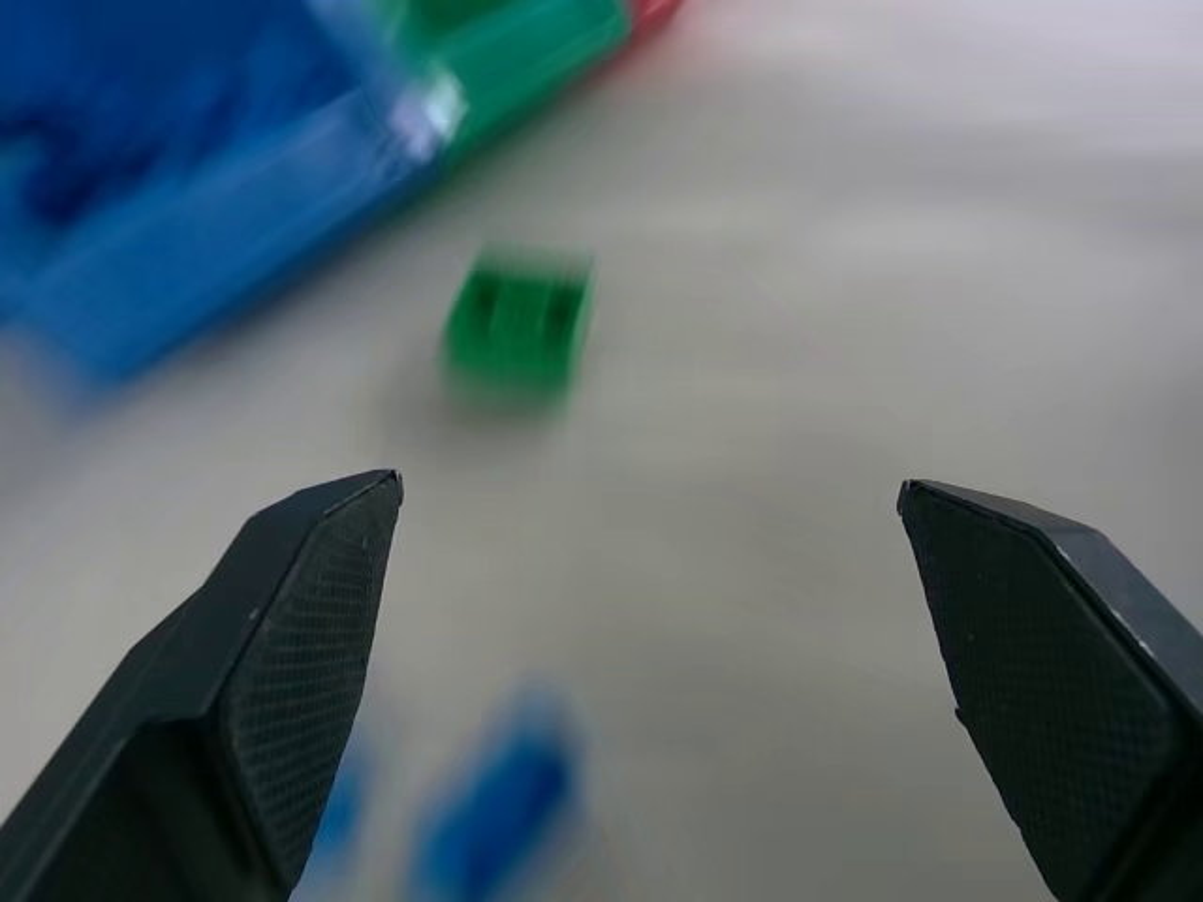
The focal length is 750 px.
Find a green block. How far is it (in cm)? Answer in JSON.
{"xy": [519, 318], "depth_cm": 19.7}
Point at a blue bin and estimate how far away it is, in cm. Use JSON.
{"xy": [136, 160], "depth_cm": 24.1}
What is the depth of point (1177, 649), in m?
0.060
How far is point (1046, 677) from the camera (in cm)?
7.0
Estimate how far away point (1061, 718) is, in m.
0.068
